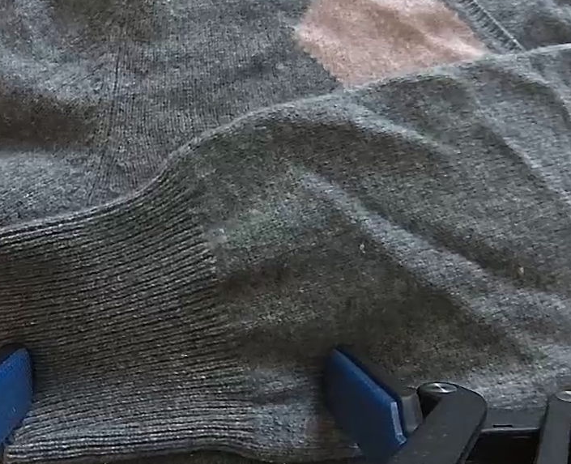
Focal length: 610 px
the spot at [261, 226] camera depth	5.6 inches.
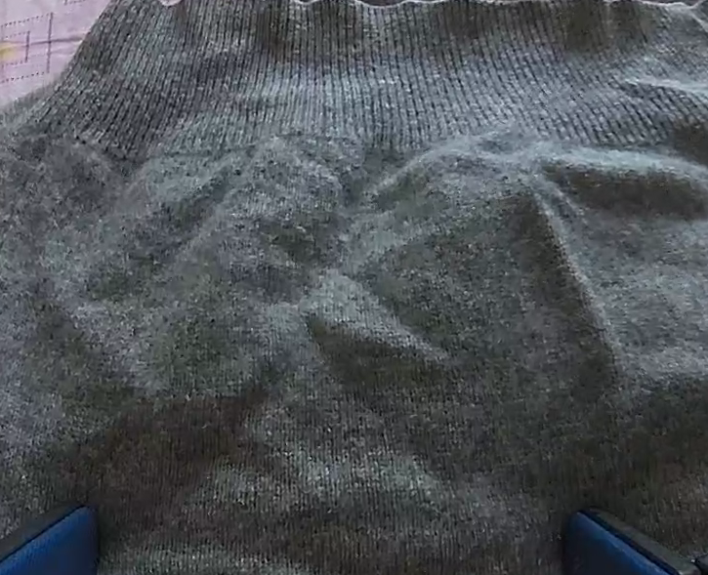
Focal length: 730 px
the spot at [212, 294] camera depth	6.0 inches.
